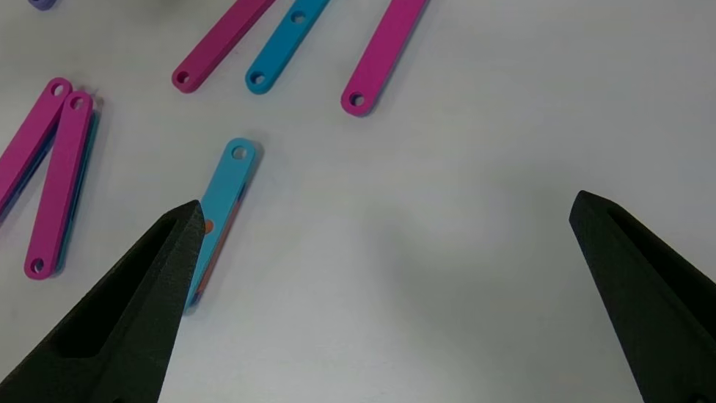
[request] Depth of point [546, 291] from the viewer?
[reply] 10.4 inches
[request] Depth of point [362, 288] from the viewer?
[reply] 11.0 inches
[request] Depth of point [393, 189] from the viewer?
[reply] 11.5 inches
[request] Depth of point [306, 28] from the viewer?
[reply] 12.8 inches
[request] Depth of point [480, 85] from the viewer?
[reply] 12.0 inches
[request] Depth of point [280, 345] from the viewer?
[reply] 10.8 inches
